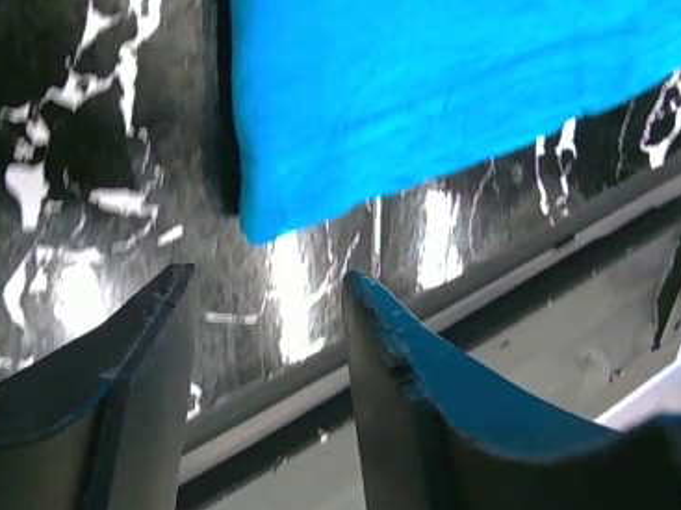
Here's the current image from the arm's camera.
Q: The spot at (359, 153) is how far from the camera? A rough figure will do.
A: 17 cm
Q: Check whether the distance from the camera to the spot at (368, 366) exceeds 20 cm. Yes or no?
A: No
Q: how far is the spot at (368, 366) from the spot at (364, 190) in real life
A rough figure will do.
A: 7 cm
Q: Which has the larger depth value, the spot at (190, 245) or the spot at (56, 238)?
A: The spot at (190, 245)
Q: How far does the camera sit from the spot at (364, 190)? A rough figure will do.
A: 18 cm
Q: Which has the larger distance to the camera, the spot at (568, 180) or the spot at (110, 180)?
A: The spot at (568, 180)
